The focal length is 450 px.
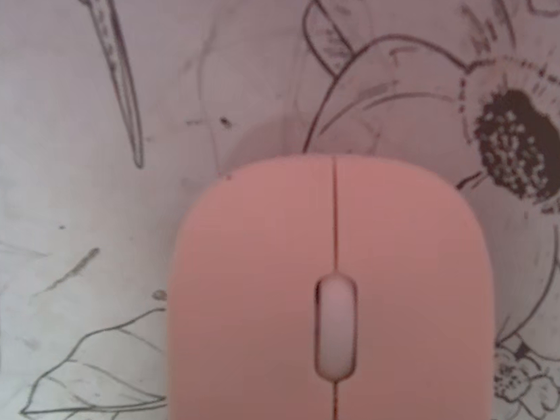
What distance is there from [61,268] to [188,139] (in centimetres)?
3.6

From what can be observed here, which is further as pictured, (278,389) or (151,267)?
(151,267)

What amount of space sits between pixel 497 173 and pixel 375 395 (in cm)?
4.8

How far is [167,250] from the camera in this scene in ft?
0.31

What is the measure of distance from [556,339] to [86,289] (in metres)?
0.10

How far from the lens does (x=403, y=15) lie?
0.273 ft

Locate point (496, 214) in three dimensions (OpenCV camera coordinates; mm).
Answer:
(44, 1, 89)

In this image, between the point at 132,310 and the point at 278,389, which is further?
the point at 132,310

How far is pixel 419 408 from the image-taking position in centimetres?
7.4

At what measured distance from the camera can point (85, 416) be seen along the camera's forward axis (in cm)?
10.5

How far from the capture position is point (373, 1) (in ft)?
0.27

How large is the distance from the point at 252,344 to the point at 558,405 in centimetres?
7.7

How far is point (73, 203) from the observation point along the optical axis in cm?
9.4

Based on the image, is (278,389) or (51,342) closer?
(278,389)

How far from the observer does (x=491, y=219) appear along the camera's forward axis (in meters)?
0.09

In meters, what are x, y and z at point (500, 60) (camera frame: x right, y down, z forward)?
(0.041, -0.026, 0.084)

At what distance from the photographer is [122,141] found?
0.299ft
